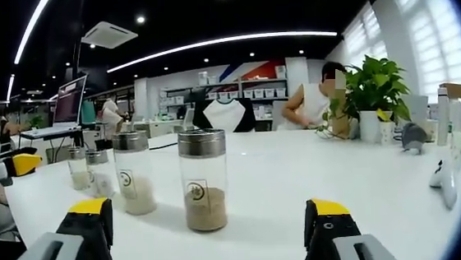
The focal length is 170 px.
Would you say the taller jar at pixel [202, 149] is wider than 2 centimeters?
A) Yes B) No
=> A)
Compared with the taller jar, is the smaller bottle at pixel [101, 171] closer to the camera or farther from it?
A) closer B) farther
=> B)
To bring the smaller bottle to the taller jar, should the robot move it toward the left or the right side of the image?
A) right B) left
=> A)
